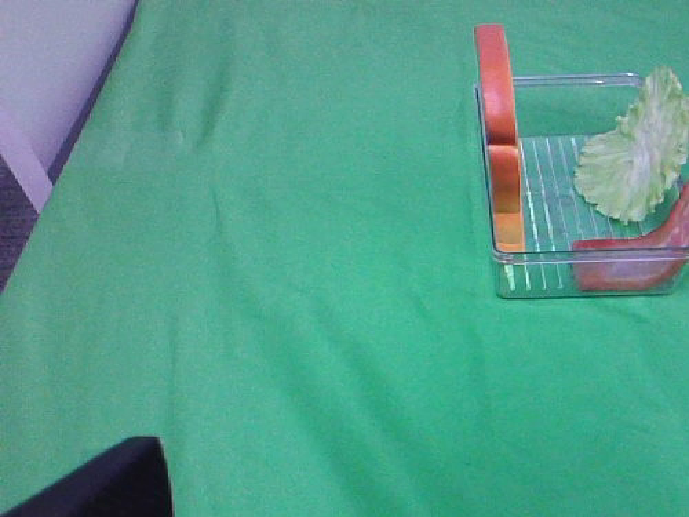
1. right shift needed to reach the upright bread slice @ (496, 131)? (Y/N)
Y
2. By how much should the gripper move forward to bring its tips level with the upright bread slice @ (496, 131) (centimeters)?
It's 32.0 cm.
